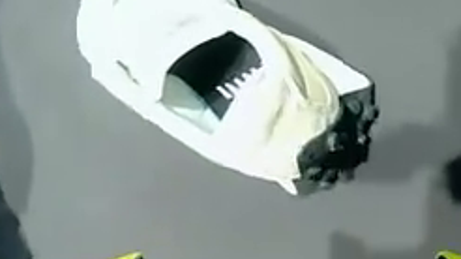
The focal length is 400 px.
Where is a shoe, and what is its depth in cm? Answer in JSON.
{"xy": [248, 94], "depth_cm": 17.2}
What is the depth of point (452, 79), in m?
0.24
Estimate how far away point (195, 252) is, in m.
0.32
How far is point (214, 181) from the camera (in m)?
0.32
